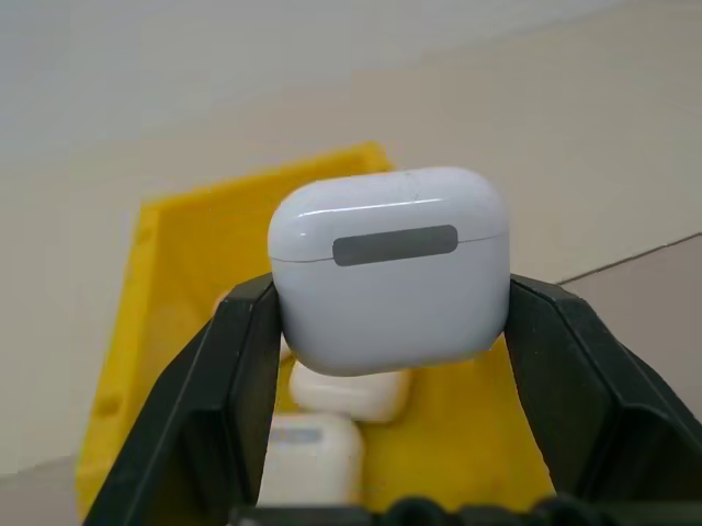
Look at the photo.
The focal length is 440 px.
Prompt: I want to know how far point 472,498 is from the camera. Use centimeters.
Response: It's 13.5 centimeters away.

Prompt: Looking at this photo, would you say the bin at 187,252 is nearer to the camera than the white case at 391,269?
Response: No

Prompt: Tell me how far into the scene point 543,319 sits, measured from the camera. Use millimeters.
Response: Approximately 78 millimeters.

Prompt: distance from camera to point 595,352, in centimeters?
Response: Roughly 6.5 centimeters.

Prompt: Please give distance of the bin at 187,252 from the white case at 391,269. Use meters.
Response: Straight line: 0.139 meters.

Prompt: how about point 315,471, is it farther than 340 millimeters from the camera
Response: No

